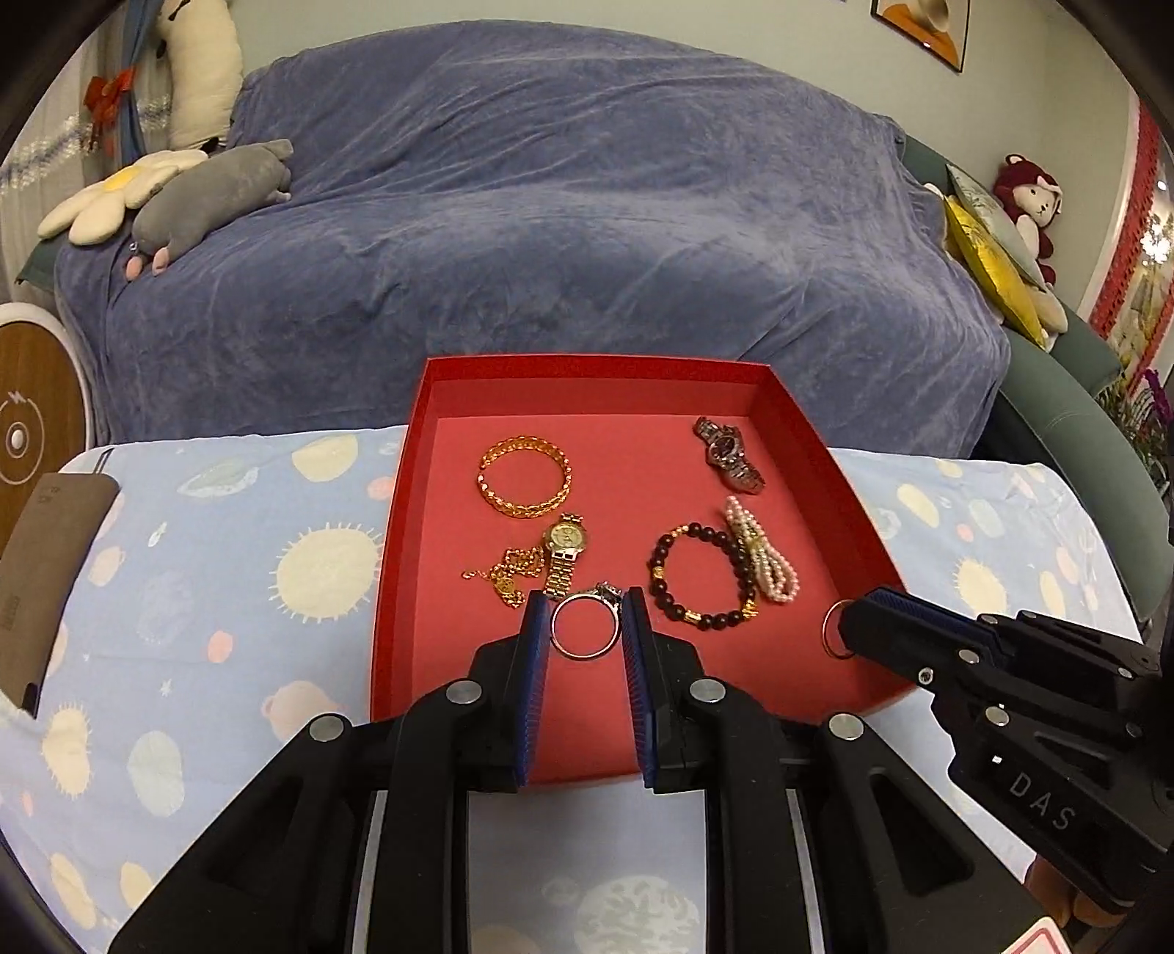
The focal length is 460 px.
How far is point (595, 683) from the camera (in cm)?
19.5
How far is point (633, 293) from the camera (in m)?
0.634
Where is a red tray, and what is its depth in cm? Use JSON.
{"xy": [621, 419], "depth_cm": 31.7}
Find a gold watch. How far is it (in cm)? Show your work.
Location: (564, 541)
Edges: (564, 514), (564, 596)
Size in pixels = 596 − 514 = 82 px
Physical size ≈ 4.3 cm
Distance from the camera = focal length × physical size / size in pixels = 460 × 4.3 / 82 = 24.1 cm
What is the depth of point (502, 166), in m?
0.767
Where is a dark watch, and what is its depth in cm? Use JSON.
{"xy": [723, 442], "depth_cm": 29.5}
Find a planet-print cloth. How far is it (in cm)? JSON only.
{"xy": [221, 610], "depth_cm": 18.2}
